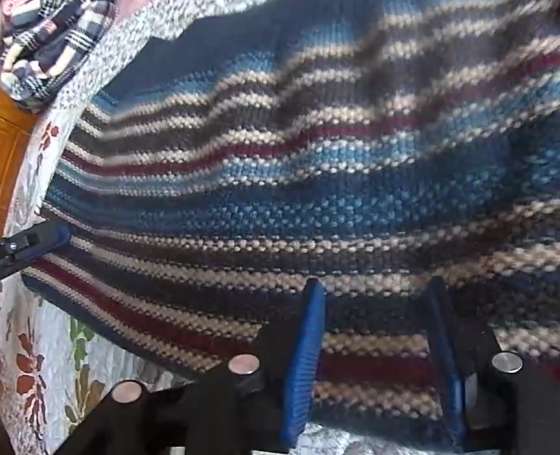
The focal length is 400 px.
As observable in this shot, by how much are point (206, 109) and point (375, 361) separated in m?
0.19

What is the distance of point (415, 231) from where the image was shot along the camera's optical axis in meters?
0.15

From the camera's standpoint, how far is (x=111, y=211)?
0.31 meters

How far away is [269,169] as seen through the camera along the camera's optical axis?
0.20 metres

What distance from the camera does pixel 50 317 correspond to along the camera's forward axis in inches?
16.70

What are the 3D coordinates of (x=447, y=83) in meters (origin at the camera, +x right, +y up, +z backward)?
(0.069, 0.061, -0.149)

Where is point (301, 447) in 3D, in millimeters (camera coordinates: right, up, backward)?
(5, -112, -181)

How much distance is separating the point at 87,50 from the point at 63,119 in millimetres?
146

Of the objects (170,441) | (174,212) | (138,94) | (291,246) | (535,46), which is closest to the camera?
(170,441)

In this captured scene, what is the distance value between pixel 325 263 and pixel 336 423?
2.81 inches

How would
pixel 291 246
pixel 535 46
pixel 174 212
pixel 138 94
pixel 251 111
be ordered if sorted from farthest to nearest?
pixel 138 94 > pixel 174 212 > pixel 251 111 > pixel 291 246 > pixel 535 46

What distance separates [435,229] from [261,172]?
0.319ft

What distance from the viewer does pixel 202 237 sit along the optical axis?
22.4cm

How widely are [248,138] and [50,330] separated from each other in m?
0.38

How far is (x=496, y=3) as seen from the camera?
0.14 meters

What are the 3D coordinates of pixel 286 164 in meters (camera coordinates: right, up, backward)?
(0.003, 0.031, -0.197)

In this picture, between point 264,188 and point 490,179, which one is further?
point 264,188

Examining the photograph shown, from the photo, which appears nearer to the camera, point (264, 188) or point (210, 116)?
point (264, 188)

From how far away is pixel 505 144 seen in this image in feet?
0.42

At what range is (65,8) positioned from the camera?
59.7cm

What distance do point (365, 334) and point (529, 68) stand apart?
12.7cm

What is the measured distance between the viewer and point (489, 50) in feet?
0.46

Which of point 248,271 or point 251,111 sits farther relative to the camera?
point 251,111
